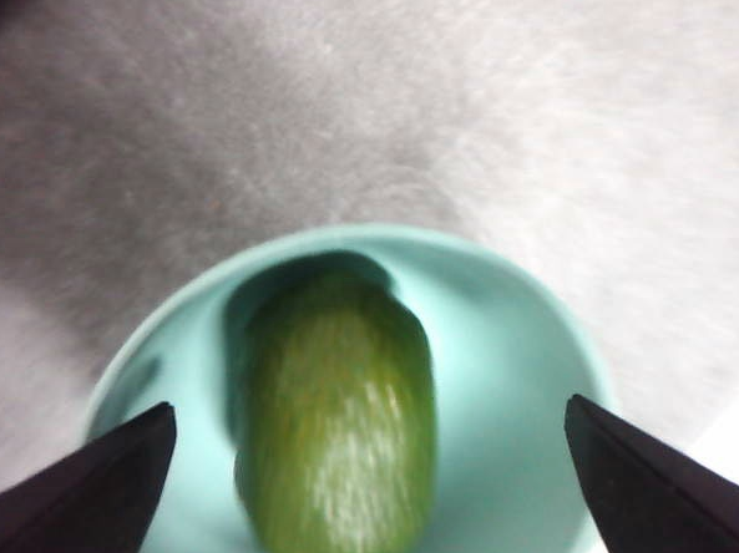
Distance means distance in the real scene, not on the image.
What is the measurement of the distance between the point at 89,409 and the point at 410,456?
9.9cm

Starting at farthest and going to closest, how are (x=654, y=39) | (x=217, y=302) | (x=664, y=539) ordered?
(x=654, y=39), (x=217, y=302), (x=664, y=539)

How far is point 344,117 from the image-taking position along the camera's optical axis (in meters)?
0.163

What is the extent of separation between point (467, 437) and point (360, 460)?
0.189 feet

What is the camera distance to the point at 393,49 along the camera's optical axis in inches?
6.35

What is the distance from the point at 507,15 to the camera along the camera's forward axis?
0.165 m

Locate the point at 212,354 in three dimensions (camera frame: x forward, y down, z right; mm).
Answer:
(156, 21, -43)

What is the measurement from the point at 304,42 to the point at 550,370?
0.374 feet

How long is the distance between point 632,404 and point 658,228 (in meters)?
0.063

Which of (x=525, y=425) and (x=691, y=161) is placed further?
(x=691, y=161)

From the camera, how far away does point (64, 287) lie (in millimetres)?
159

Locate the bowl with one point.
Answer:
(512, 390)

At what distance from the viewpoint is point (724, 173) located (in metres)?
0.189

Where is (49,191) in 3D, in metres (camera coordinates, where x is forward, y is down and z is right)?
(0.153, -0.023, -0.086)

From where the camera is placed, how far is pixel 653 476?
0.290 ft

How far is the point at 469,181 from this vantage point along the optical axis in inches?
6.83

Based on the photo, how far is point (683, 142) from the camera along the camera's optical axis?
0.184 meters

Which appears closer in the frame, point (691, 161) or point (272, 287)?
point (272, 287)
